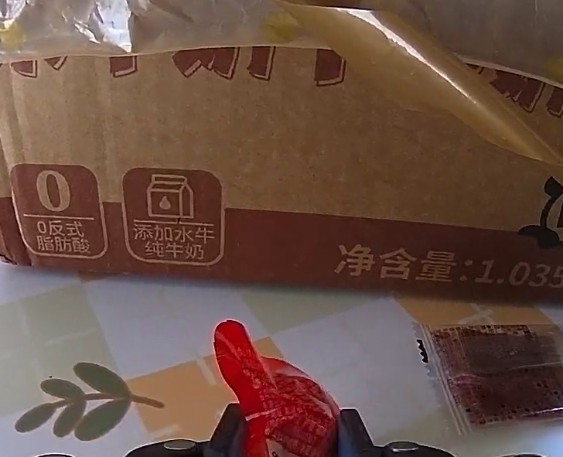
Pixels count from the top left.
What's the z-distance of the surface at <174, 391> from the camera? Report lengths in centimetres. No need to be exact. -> 18cm
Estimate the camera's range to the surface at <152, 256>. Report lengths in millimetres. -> 209mm
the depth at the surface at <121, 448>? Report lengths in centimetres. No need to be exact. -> 16cm
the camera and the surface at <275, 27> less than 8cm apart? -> no
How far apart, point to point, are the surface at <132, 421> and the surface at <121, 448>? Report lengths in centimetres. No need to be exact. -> 1cm
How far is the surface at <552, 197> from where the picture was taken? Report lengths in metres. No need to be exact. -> 0.19m
